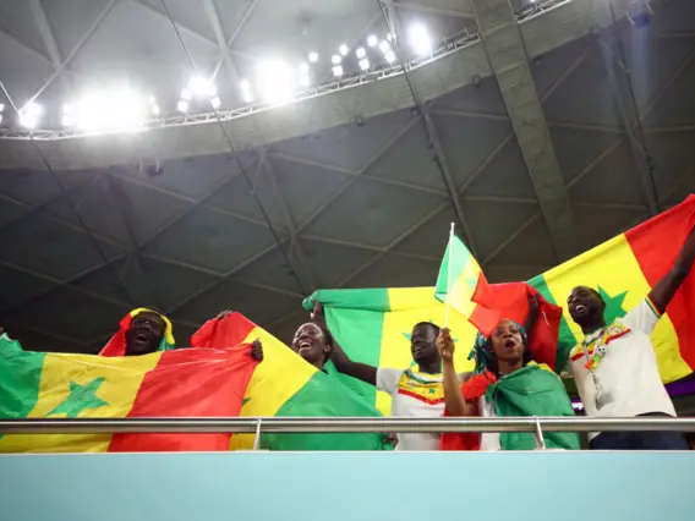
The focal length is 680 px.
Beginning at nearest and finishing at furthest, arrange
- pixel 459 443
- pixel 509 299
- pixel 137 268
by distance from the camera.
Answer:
pixel 459 443, pixel 509 299, pixel 137 268

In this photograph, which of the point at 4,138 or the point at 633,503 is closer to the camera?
the point at 633,503

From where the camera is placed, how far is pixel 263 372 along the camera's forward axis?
4.59 meters

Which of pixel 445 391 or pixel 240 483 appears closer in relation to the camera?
pixel 240 483

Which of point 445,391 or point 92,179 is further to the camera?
point 92,179

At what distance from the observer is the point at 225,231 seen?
14.0m

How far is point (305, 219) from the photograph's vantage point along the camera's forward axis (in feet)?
45.0

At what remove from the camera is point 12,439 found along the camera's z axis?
366 centimetres

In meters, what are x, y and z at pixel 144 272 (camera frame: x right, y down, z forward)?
(-4.29, 0.25, 14.48)

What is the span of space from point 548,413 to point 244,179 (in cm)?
1016

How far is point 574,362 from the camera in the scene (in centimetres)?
441

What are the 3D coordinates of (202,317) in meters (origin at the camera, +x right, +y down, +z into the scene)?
(-3.31, 1.30, 15.60)

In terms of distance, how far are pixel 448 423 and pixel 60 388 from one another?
2.52 m

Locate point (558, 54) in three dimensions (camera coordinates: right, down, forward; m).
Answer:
(3.47, -3.39, 11.21)

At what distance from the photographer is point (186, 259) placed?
1447 cm

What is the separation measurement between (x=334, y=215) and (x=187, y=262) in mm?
3367

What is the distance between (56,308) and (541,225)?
10.6 m

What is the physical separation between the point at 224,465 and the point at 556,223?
1094cm

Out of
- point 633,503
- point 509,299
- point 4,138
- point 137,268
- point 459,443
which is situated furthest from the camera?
point 137,268

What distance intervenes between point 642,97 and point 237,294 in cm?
904

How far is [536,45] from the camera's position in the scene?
10344mm

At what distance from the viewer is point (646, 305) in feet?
14.8

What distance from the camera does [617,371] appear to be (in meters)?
3.97
